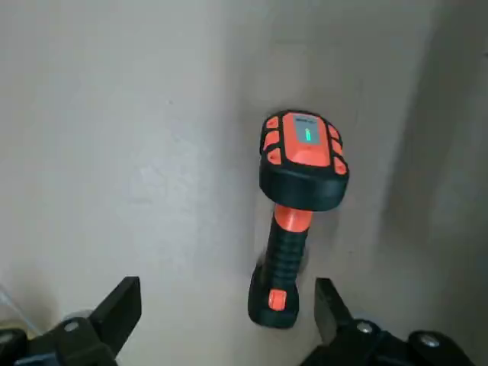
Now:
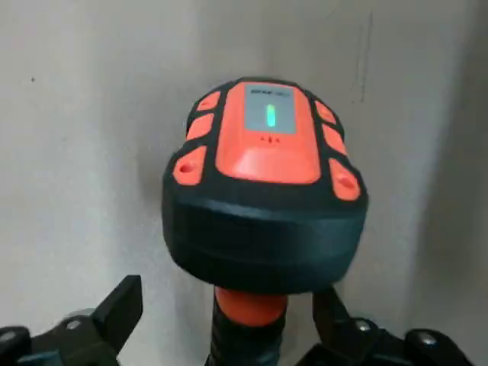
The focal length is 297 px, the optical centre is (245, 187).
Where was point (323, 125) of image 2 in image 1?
[332, 139]
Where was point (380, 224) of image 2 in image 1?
[360, 195]
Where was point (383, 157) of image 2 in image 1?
[364, 157]
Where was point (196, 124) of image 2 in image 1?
[269, 136]
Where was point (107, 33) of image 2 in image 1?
[218, 81]
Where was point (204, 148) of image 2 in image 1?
[279, 148]
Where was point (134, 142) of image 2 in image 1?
[225, 140]
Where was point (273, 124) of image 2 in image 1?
[309, 139]
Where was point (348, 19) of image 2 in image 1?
[348, 82]
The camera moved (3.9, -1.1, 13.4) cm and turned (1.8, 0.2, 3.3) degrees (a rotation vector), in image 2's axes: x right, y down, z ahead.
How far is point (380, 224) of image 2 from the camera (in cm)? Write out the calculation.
Match in image 1: (360, 195)
Lens distortion: small
With the camera's turn undone = (360, 195) rotated by (-1.8, -0.2, -3.3) degrees = (359, 198)
Disparity in y = 198 - 224 = -26 px
Pixels from centre = 198 - 187 = 11 px
Depth = (focal length * move down - pixels from centre * move ahead) / disparity = (297 * (-1.1) - 11 * 13.4) / (-26) = (-326.7 - 147.4) / (-26) = -474.1 / (-26) = 18.2 cm
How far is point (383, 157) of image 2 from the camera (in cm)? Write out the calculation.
Match in image 1: (364, 157)
Lens distortion: small
With the camera's turn undone = (364, 157) rotated by (-1.8, -0.2, -3.3) degrees = (361, 160)
Disparity in x = 361 - 383 = -22 px
Pixels from centre = 361 - 245 = 116 px
Depth = (focal length * move right - pixels from centre * move ahead) / disparity = (297 * 3.9 - 116 * 13.4) / (-22) = (1158.3 - 1554.4) / (-22) = -396.1 / (-22) = 18.0 cm
